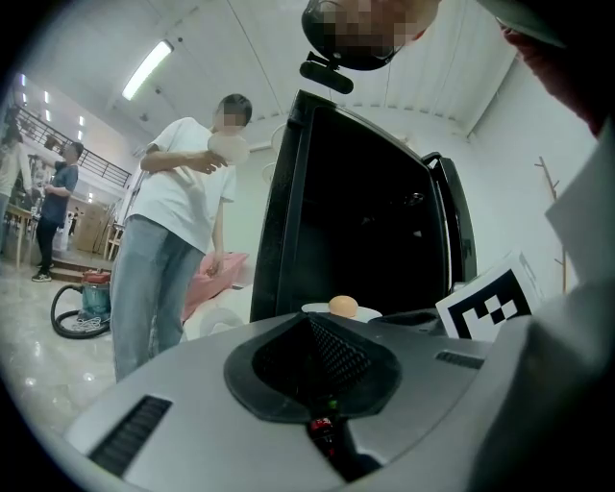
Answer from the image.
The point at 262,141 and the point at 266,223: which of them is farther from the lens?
the point at 262,141

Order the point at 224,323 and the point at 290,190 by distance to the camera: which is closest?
the point at 290,190

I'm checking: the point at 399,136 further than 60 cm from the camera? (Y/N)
Y

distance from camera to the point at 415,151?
135.4 cm

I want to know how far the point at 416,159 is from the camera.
25.4 cm

